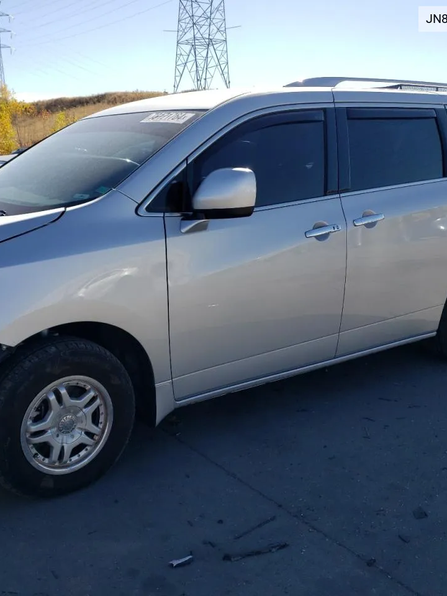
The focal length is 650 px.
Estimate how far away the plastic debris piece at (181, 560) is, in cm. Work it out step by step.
Edge pixels: (169, 566), (193, 557)
Actual size ≈ 11.3 cm
Size in pixels = √((193 - 169)² + (566 - 557)²) = 26 px
Distance from the camera = focal length × actual size / size in pixels = 650 × 11.3 / 26 = 282.5 cm
